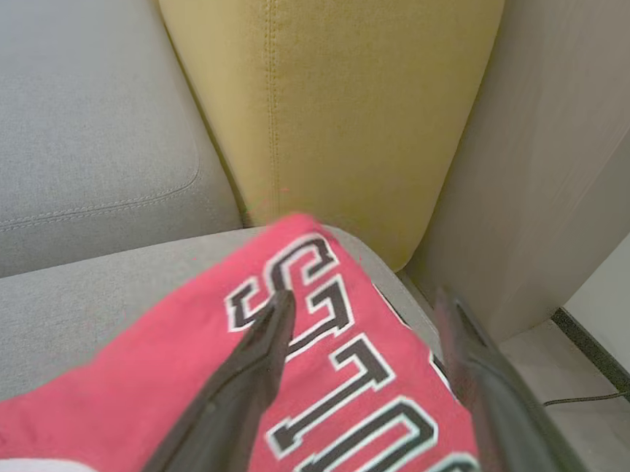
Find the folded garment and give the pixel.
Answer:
(133, 395)

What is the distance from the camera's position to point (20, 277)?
12.94 inches

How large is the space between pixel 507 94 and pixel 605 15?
0.130m

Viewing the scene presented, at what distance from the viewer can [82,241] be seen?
0.431 meters

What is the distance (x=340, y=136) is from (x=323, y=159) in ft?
0.111

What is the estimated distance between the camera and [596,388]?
0.524 meters

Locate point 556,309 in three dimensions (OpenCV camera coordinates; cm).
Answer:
(44.9, 13.4, 60.7)

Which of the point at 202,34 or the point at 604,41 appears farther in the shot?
the point at 202,34

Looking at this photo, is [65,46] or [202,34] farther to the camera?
[65,46]

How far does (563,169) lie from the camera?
399 millimetres

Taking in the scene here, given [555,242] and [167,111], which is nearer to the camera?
[555,242]

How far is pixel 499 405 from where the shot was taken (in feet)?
0.212

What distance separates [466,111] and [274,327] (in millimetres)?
477

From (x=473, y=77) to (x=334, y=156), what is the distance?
0.660 feet

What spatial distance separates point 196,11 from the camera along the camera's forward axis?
554mm

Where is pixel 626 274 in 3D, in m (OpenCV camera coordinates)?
(0.495, 0.059, 0.505)

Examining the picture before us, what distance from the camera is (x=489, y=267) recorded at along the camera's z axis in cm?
53.4

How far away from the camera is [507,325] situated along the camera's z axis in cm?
57.4
